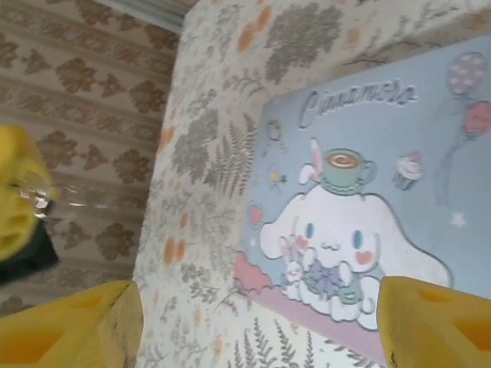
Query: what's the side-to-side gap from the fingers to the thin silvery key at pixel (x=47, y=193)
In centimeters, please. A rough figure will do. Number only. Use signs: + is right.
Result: -9
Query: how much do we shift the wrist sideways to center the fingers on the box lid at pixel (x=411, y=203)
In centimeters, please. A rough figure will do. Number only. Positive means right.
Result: 6
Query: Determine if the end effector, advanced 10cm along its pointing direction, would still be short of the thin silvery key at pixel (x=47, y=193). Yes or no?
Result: no
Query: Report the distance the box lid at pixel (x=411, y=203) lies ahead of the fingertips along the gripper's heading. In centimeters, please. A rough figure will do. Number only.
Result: 7
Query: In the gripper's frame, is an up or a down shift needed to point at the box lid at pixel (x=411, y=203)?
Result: down
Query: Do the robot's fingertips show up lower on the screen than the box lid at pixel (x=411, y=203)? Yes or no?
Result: yes
